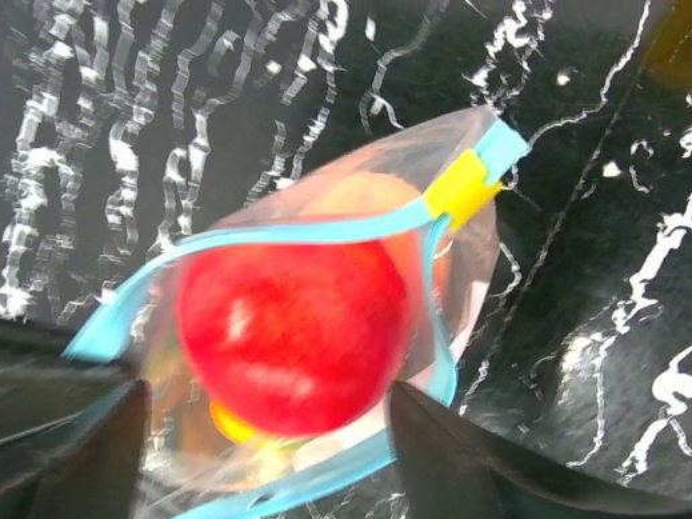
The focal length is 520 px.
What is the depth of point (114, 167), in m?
0.364
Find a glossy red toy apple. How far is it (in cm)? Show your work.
Location: (296, 332)
Opposite edges: (182, 343), (409, 336)
Apparent span = √((409 − 182)² + (343 − 336)²) = 227 px
Real span ≈ 6.9 cm
Depth = focal length × real span ÷ apparent span = 520 × 6.9 ÷ 227 = 15.8 cm
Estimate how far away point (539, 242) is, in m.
0.250
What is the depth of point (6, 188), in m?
0.415
